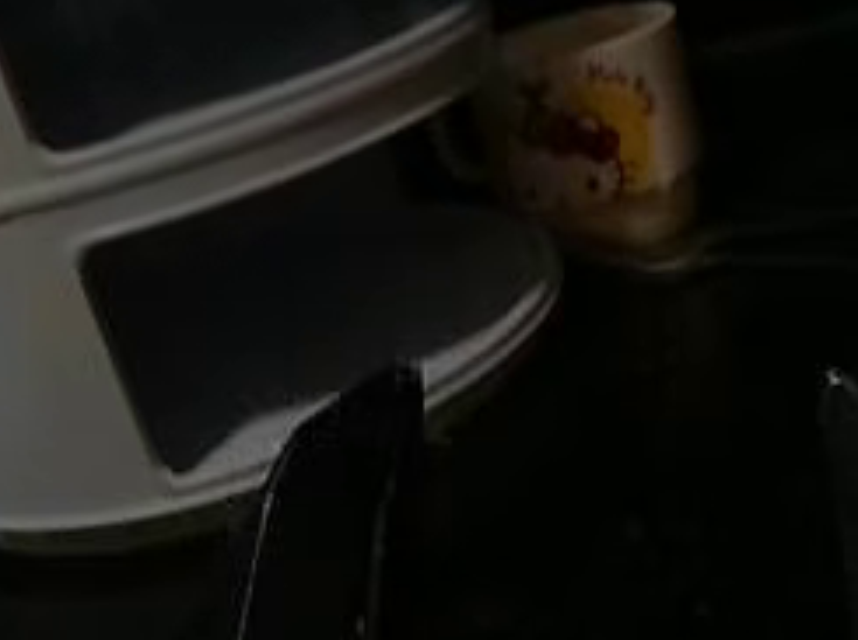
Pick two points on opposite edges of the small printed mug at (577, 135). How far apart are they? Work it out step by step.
True span ≈ 7.8 cm
Opposite edges: (490, 151), (693, 114)
Span in the image = √((693 − 490)² + (151 − 114)²) = 206 px
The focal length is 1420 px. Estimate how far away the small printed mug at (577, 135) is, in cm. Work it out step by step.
Depth = focal length × true span / span in the image = 1420 × 7.8 / 206 = 53.8 cm
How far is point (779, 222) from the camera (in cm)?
52.8
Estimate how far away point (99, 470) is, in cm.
40.6
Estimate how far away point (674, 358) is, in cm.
44.5
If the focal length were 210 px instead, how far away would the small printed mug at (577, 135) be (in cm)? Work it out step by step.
Depth = focal length × true span / span in the image = 210 × 7.8 / 206 = 8.0 cm
